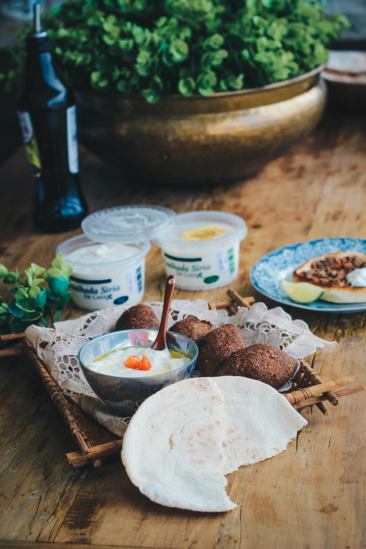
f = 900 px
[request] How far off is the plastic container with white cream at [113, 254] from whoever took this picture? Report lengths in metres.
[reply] 1.141 metres from the camera.
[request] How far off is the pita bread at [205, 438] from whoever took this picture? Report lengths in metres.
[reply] 0.847 metres from the camera.
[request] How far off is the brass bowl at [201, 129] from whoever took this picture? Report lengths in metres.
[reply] 1.315 metres from the camera.
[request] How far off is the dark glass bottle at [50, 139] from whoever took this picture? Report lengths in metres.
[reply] 1.265 metres from the camera.
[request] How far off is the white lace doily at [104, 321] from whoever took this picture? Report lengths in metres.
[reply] 1.044 metres from the camera.
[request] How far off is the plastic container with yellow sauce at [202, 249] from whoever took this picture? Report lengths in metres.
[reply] 1.138 metres from the camera.
